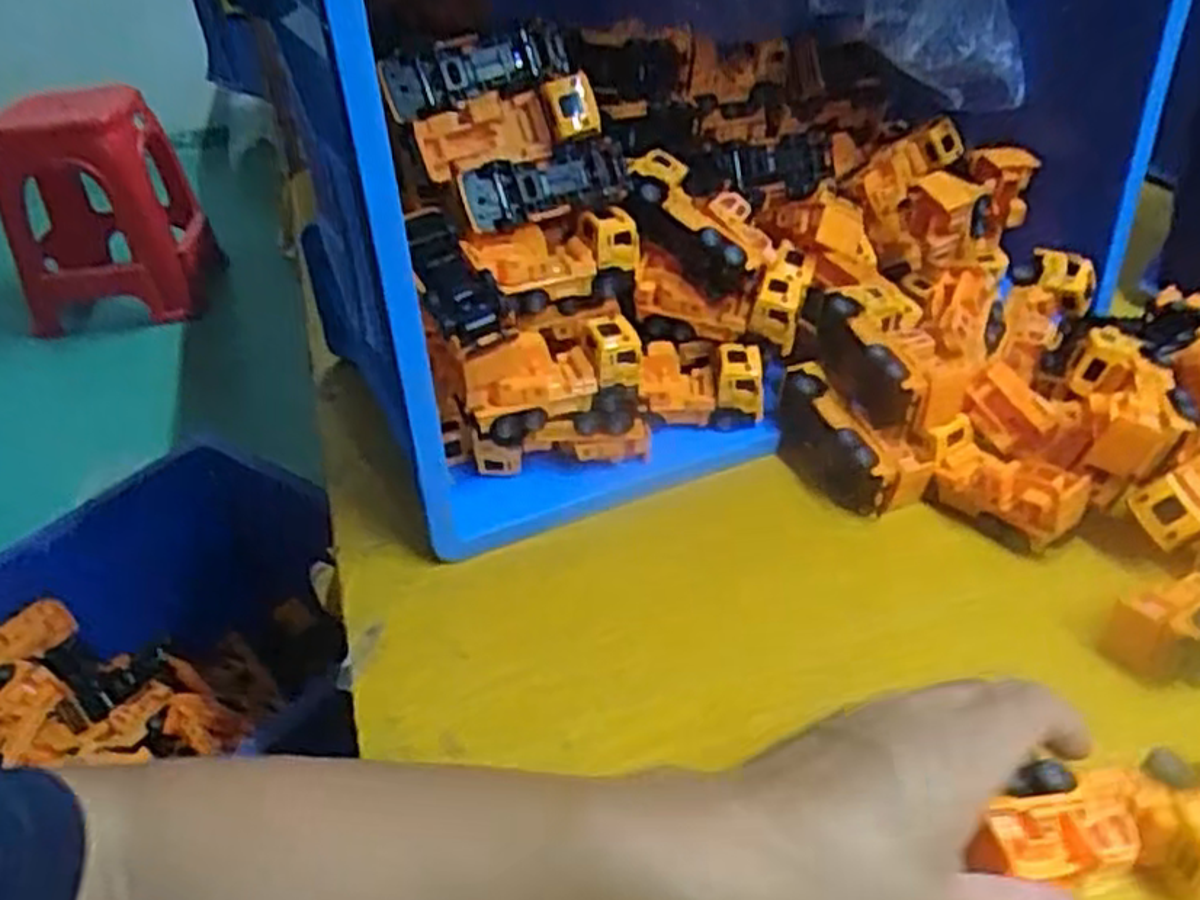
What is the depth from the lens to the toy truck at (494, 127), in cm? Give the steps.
Edge pixels: (417, 149), (597, 105)
True size across the line of sight ≈ 10.1 cm
Size in the image = sqrt((597 - 417)^2 + (149 - 105)^2) = 185 px
Focal length ≈ 1000 px
Distance from the camera = focal length * true size / size in the image = 1000 * 10.1 / 185 = 54.6 cm
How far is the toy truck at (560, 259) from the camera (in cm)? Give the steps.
Edge pixels: (464, 258), (640, 238)
True size across the line of sight ≈ 10.3 cm
Size in the image = sqrt((640 - 464)^2 + (258 - 238)^2) = 177 px
Distance from the camera = focal length * true size / size in the image = 1000 * 10.3 / 177 = 58.2 cm
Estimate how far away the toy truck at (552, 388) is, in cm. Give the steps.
Edge pixels: (464, 402), (641, 356)
True size across the line of sight ≈ 10.1 cm
Size in the image = sqrt((641 - 464)^2 + (402 - 356)^2) = 183 px
Distance from the camera = focal length * true size / size in the image = 1000 * 10.1 / 183 = 55.2 cm
